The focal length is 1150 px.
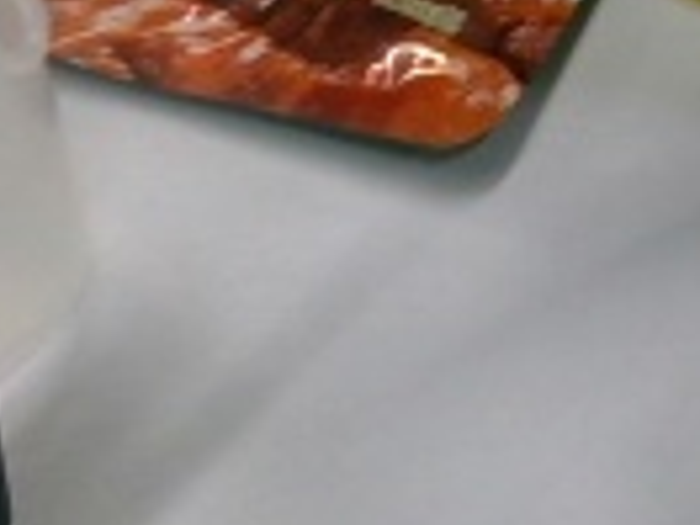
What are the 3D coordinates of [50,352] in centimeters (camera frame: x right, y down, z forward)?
(-4.8, 1.5, 18.9)

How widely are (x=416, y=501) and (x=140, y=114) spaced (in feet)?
0.333

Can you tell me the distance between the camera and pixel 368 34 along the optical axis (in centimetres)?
22.2

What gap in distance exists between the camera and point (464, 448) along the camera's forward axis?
0.554 ft

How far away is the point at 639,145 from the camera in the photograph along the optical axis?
8.21 inches

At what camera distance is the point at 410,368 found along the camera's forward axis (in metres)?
0.180

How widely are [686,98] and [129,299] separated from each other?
0.109 meters

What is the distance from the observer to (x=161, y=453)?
173 millimetres

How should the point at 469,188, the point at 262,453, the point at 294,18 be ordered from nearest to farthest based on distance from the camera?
the point at 262,453 → the point at 469,188 → the point at 294,18

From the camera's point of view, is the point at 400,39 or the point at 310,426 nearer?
the point at 310,426

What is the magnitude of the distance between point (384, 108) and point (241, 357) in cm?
5.6

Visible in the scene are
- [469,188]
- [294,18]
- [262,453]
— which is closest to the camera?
[262,453]

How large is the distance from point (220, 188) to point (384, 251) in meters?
0.034

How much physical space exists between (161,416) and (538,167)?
0.263 feet

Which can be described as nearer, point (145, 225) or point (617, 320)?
point (617, 320)

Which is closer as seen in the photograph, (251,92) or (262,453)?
(262,453)

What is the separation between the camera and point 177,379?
7.19 inches

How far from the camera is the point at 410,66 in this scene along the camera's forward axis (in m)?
0.216

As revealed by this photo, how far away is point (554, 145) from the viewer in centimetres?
21.1

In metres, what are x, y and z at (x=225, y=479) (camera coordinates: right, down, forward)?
(-0.018, 0.032, 0.169)

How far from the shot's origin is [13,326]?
0.181 m

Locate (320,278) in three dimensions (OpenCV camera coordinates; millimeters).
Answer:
(-4, 3, 194)
